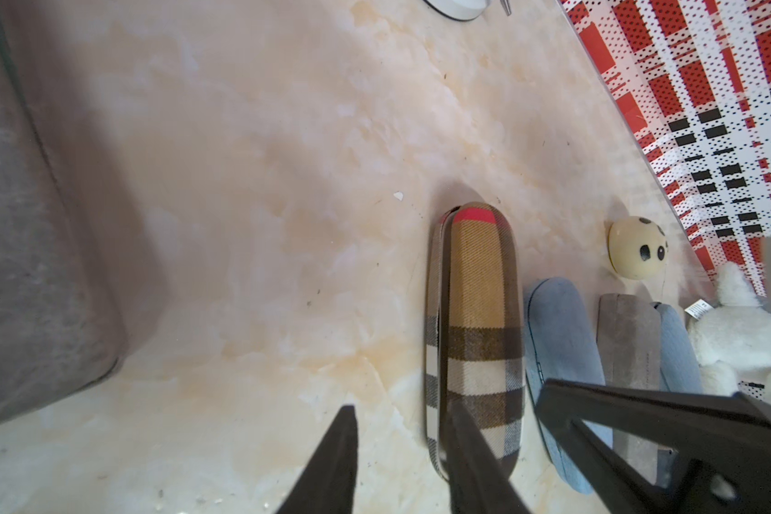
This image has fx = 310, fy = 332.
[request] How far does the plaid case at (473, 289) lie from the point of view of this shot, in metres? Reply in plain English.
[reply] The plaid case at (473, 289) appears at a camera distance of 0.177m.
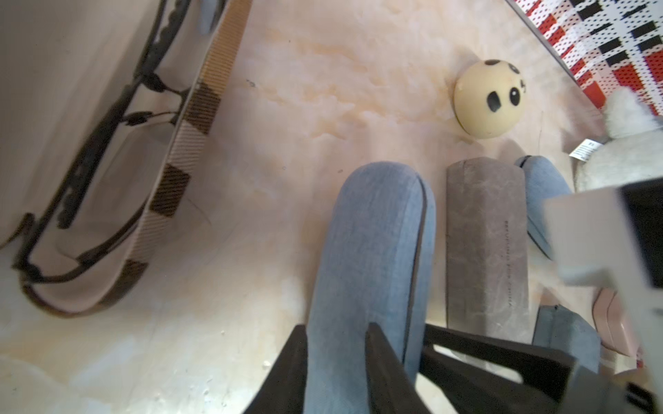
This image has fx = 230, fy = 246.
[request] How far does the cream round toy at (489, 94) lie from the point of view of this shot, in metres? Reply in plain English.
[reply] The cream round toy at (489, 94) appears at a camera distance of 0.203m.
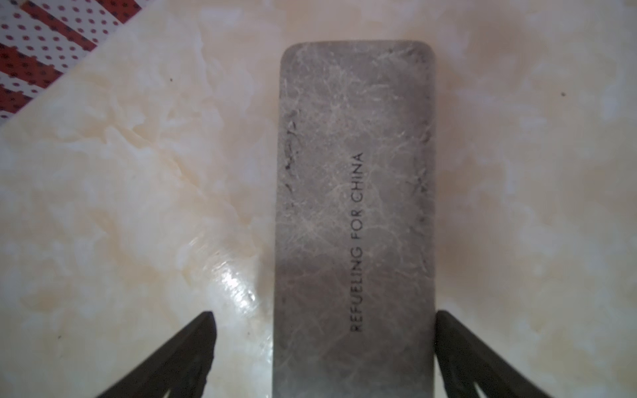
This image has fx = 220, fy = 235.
[request] How far does the grey case at (355, 311) lie from the point of view of this shot, in metres? Reply in plain English.
[reply] The grey case at (355, 311) appears at a camera distance of 0.089m.
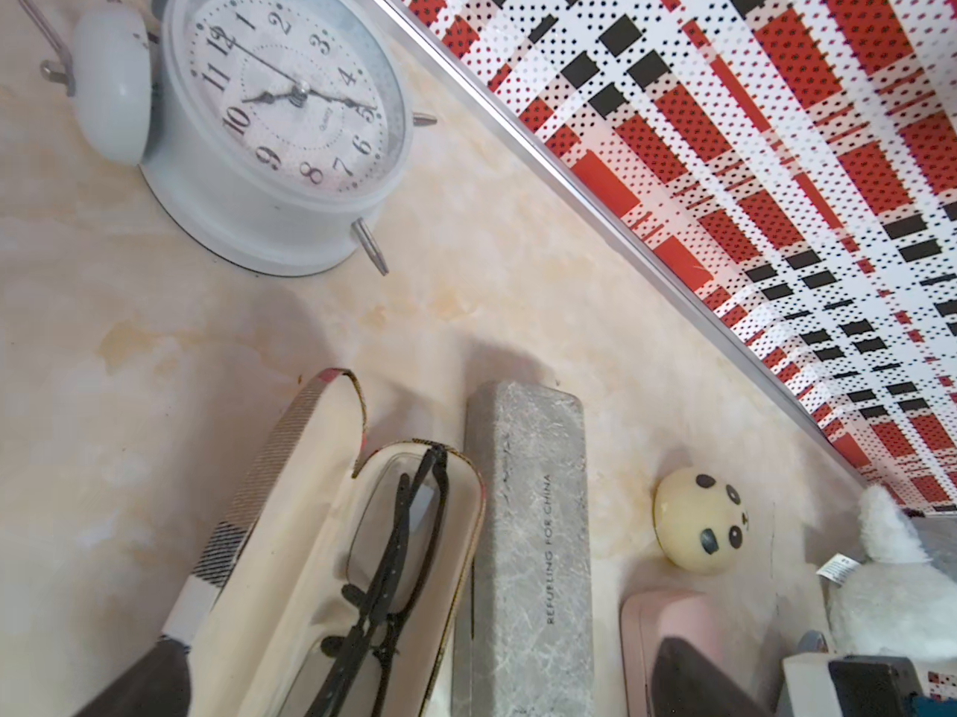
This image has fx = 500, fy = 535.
[request] How far does the grey case at (522, 655) lie from the point of view of this shot, in metres? Reply in plain English.
[reply] The grey case at (522, 655) appears at a camera distance of 0.227m.
